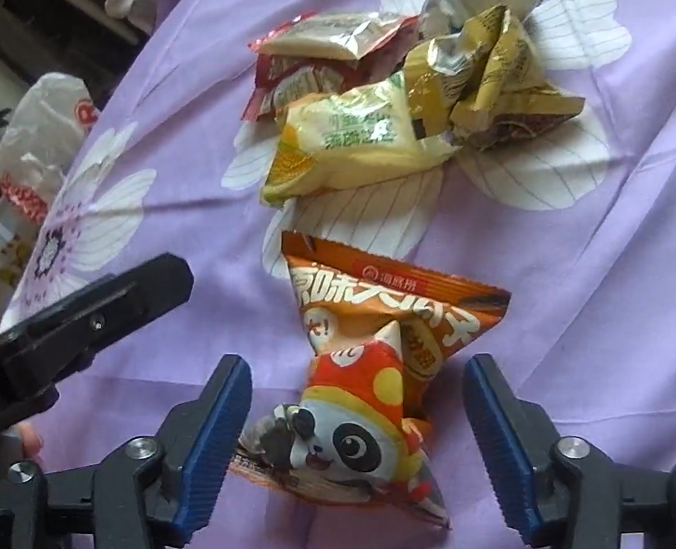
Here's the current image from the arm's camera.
Could you estimate how far the purple sheet at (612, 261) is from the camera? Measure in centimeters. Tell me briefly.
=> Its depth is about 13.9 cm.
Compare the depth of the orange snack bag at (384, 375) and the spot at pixel (615, 67). Which is farther? Tell me briefly.
=> It would be the spot at pixel (615, 67).
what is distance of the spot at pixel (161, 167) to the camera
Measure in centimeters. Tell me briefly.
=> 29.3 cm or so.
Can you tell me which is farther away, the spot at pixel (109, 63) or the spot at pixel (389, 290)? Tell me briefly.
=> It would be the spot at pixel (109, 63).
Which sits in front relative to the camera, the spot at pixel (404, 306) or the spot at pixel (593, 130)? Tell me briefly.
=> Looks like the spot at pixel (404, 306).
Find the distance between the purple sheet at (612, 261) and the orange snack bag at (384, 375). Measure in centimeters. Tell me briefly.
=> Somewhere around 9.7 cm.
For this image, determine the depth of the spot at pixel (372, 323). Measure in centimeters. Tell me briefly.
=> Roughly 12.4 cm.
The spot at pixel (161, 167) from the spot at pixel (615, 67), distance? Measure in centimeters. Tell me briefly.
=> 29.5 cm or so.
